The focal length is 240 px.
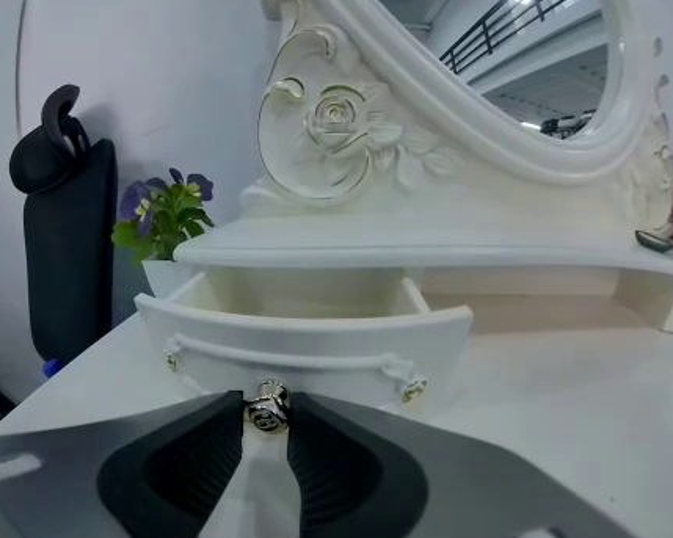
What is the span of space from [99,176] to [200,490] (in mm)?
391

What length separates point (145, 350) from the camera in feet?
0.541

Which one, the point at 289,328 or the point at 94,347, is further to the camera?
the point at 94,347

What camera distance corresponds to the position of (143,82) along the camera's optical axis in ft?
0.874

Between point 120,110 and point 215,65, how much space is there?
0.723 feet

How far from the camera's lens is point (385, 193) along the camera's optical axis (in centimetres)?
24.8

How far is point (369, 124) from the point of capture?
0.219 m

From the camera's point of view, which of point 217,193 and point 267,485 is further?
point 217,193

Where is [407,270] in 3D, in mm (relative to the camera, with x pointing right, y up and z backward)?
(46, -1, -156)

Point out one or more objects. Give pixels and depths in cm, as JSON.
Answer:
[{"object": "small drawer", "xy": [308, 325], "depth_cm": 10.4}]

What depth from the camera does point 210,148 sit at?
307 mm

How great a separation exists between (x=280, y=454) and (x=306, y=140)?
0.867 feet

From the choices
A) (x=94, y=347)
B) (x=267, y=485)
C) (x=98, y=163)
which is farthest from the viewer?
(x=98, y=163)

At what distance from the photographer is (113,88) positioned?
26.4 cm

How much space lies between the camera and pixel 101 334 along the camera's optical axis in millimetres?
238

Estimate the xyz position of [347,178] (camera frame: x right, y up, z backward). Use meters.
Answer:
(0.013, 0.093, -0.242)

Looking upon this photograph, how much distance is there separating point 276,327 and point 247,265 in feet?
0.189

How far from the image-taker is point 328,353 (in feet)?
0.351
